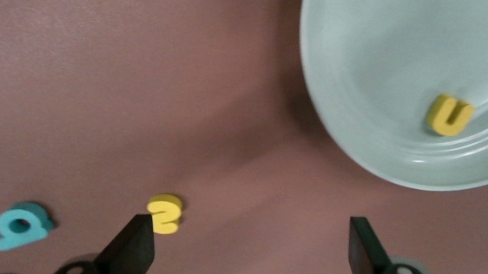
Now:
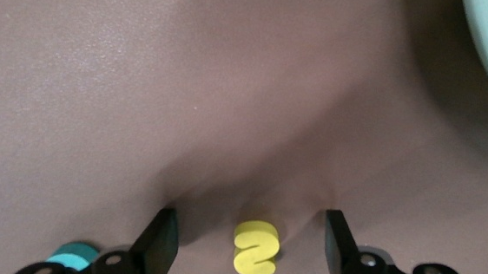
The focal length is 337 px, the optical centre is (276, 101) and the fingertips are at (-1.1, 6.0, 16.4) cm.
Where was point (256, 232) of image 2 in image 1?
[165, 202]
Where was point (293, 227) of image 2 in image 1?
[193, 202]
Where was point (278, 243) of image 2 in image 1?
[180, 211]
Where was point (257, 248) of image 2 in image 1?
[164, 213]
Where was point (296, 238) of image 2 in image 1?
[194, 209]
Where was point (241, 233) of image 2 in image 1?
[154, 202]
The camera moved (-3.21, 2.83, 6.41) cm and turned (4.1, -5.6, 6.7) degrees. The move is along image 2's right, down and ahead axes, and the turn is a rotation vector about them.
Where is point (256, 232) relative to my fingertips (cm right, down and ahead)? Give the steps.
Same point in image 1: (165, 202)
Lens distortion: small
Corrected for the turn = (165, 202) rotated by (-4.1, 5.6, -6.7) degrees = (212, 236)
Disparity in x = 212 - 256 = -44 px
Pixels from centre = 212 - 276 = -64 px
Depth = (focal length × move right - pixels from centre × move ahead) / disparity = (337 × (-3.21) - (-64) × 6.41) / (-44) = (-1081.77 - (-410.24)) / (-44) = -671.53 / (-44) = 15.3 cm
Right of the camera = (x - centre x) × depth / focal length = (256 - 276) × 15.3 / 337 = -0.9 cm
Down from the camera = (y - centre y) × depth / focal length = (232 - 101) × 15.3 / 337 = 5.9 cm
From the fingertips = (right, down, depth) - fingertips = (-0.9, 5.9, 15.3) - (-1.1, 6.0, 16.4) = (0.2, -0.1, -1.1) cm
Would closing now pinch that exact spot? yes
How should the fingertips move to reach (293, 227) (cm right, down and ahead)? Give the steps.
Same point in image 1: (193, 202)
Lens distortion: small
Corrected for the turn = (193, 202) rotated by (-4.1, 5.6, -6.7) degrees = (239, 234)
Disparity in x = 239 - 293 = -54 px
Pixels from centre = 239 - 276 = -37 px
Depth = (focal length × move right - pixels from centre × move ahead) / disparity = (337 × (-3.21) - (-37) × 6.41) / (-54) = (-1081.77 - (-237.17)) / (-54) = -844.6 / (-54) = 15.6 cm
Right of the camera = (x - centre x) × depth / focal length = (293 - 276) × 15.6 / 337 = 0.8 cm
Down from the camera = (y - centre y) × depth / focal length = (227 - 101) × 15.6 / 337 = 5.8 cm
From the fingertips = (right, down, depth) - fingertips = (0.8, 5.8, 15.6) - (-1.1, 6.0, 16.4) = (1.9, -0.2, -0.8) cm
Would closing now pinch that exact spot? yes
